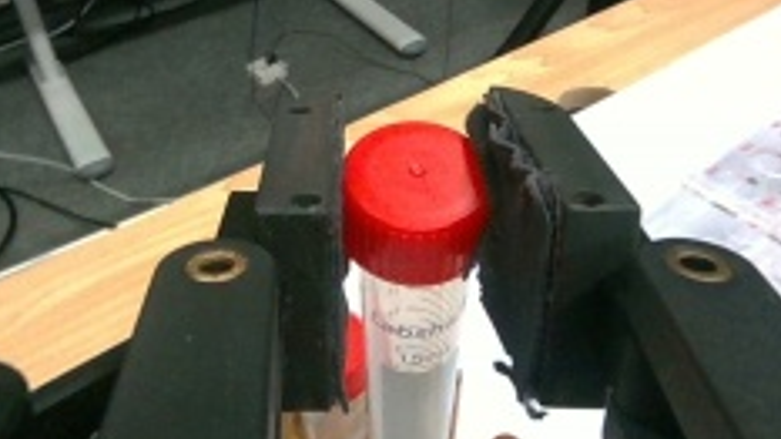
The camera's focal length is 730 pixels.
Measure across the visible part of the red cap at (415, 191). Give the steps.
True span ≈ 2.0 cm
Opposite edges: (415, 122), (415, 283)
Span in pixels = 283 - 122 = 161 px
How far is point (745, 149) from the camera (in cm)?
30.4
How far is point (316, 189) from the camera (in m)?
0.079
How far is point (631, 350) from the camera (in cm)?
7.1
